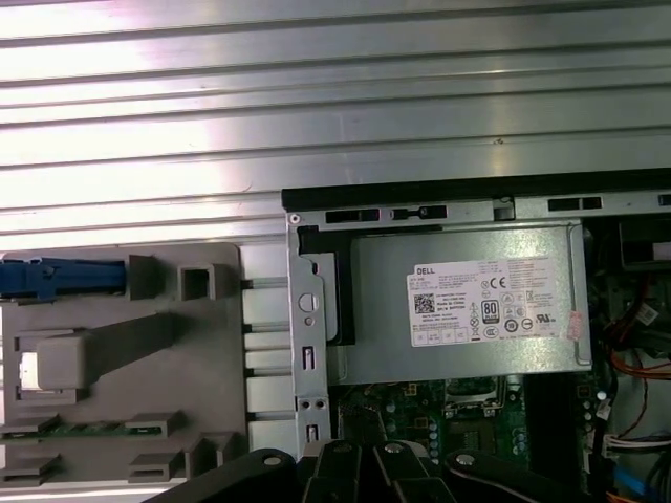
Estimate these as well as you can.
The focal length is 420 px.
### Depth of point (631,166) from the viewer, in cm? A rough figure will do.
37 centimetres from the camera.

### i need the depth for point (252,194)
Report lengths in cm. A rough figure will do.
38 centimetres.

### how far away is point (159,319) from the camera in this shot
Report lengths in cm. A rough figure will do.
Roughly 35 centimetres from the viewpoint.

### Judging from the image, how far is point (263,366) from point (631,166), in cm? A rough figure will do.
38 centimetres

